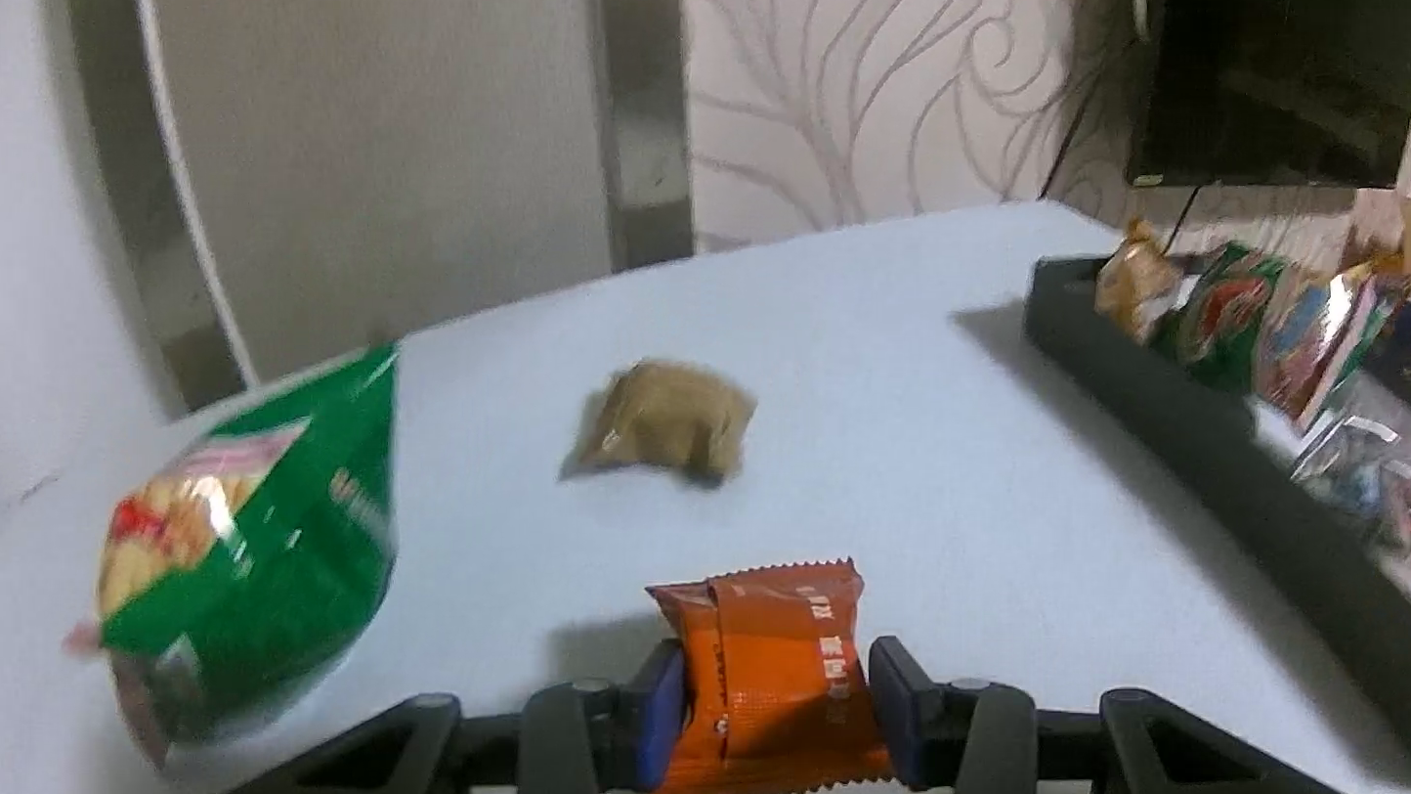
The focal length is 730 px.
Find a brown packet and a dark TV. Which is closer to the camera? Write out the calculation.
Brown packet: at (665, 429), depth ≈ 26.1 cm
Dark TV: at (1281, 33), depth ≈ 56.4 cm
Depths: 26.1 < 56.4
Closer to the camera: brown packet
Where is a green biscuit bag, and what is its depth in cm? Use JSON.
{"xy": [245, 542], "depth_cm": 14.9}
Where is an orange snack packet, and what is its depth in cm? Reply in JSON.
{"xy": [770, 679], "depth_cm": 13.2}
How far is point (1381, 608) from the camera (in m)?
0.176
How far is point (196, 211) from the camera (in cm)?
32.1
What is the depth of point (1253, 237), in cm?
90.2
